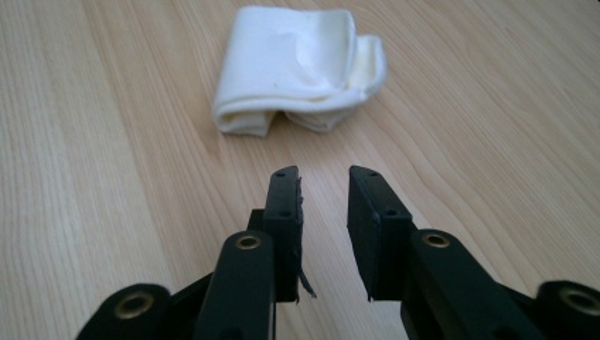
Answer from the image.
Work out how far the surface at (70, 268) is from the camera's viewpoint. Report lengths in mm. Use a full sentence.
Answer: In this image, the depth of the surface at (70, 268) is roughly 126mm.
Quick one: depth of the cloth seen at (297, 64)? Report lengths in mm. Use a full sentence.
Answer: The depth of the cloth seen at (297, 64) is 167mm.
please estimate depth for the surface at (98, 162)
Report lengths in mm. Use a full sentence.
Answer: From the lens, the surface at (98, 162) is about 148mm away.
Depth of the surface at (357, 285) from the viewer? Report lengths in mm. Use a full sentence.
Answer: The depth of the surface at (357, 285) is 149mm.
Please identify which of the surface at (518, 95) and the surface at (24, 220) is nearest the camera. Use a full sentence.
Answer: In the comparison between the surface at (518, 95) and the surface at (24, 220), the closer to the camera is the surface at (24, 220).
